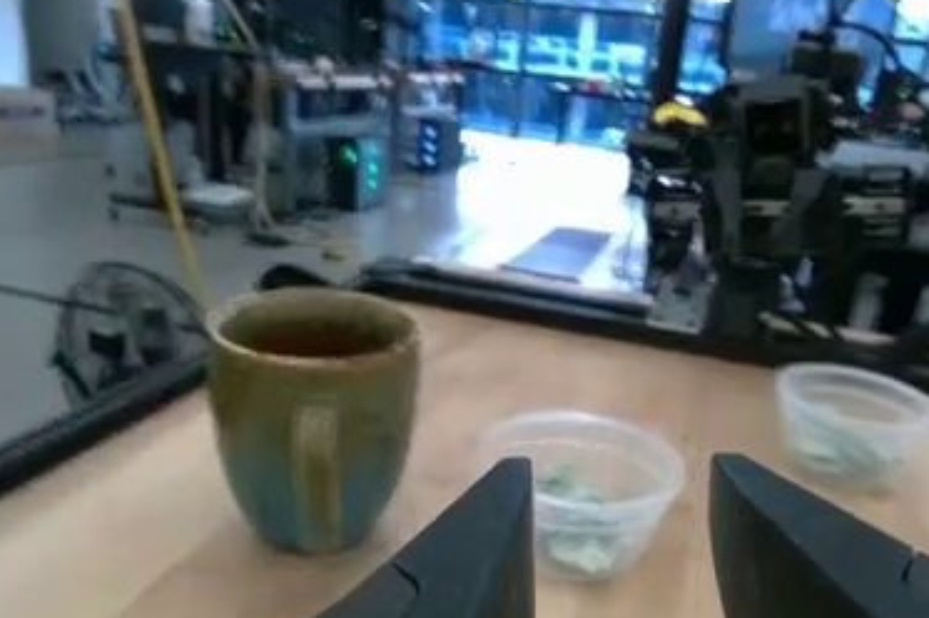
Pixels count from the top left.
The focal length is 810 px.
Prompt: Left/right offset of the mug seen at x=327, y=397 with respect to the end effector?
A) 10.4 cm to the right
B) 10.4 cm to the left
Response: B

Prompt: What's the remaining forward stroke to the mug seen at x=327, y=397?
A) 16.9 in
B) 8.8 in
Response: B

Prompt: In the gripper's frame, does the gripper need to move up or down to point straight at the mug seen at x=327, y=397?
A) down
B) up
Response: A

